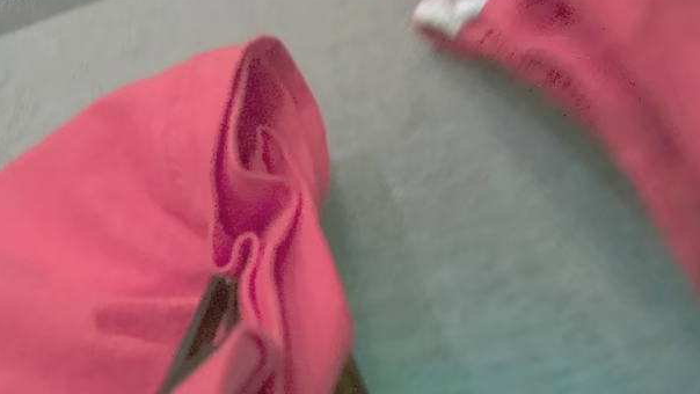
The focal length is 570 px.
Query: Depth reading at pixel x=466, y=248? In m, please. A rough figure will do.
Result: 0.13
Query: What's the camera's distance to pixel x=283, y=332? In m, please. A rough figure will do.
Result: 0.08
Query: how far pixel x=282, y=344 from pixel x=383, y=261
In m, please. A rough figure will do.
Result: 0.05
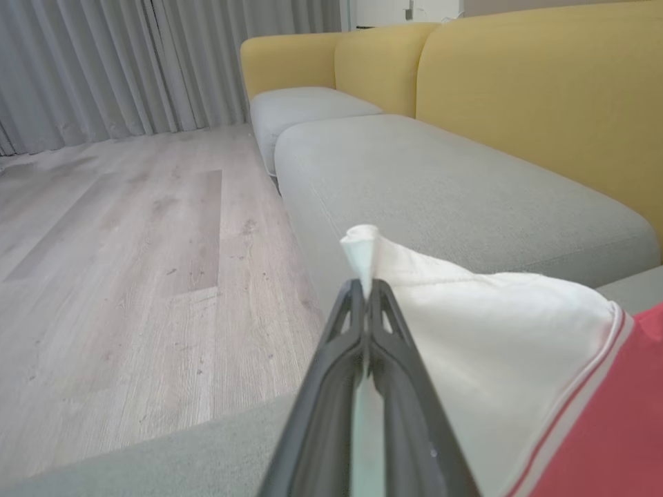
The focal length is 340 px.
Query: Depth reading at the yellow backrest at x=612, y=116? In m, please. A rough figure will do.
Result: 0.62
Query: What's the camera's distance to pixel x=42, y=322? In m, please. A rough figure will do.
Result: 0.99
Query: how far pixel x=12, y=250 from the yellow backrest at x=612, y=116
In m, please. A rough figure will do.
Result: 2.01
